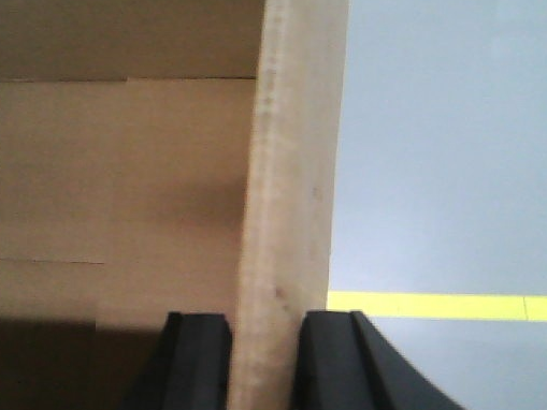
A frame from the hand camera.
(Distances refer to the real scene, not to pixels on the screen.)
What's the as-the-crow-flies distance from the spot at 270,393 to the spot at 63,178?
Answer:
Approximately 30.6 cm.
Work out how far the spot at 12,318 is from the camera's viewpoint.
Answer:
Approximately 33.7 cm.
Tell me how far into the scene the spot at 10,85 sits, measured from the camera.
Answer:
Approximately 36.8 cm.
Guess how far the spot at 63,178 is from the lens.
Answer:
Approximately 35.3 cm.
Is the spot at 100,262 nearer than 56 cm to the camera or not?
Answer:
Yes.
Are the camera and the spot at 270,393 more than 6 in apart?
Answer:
No.
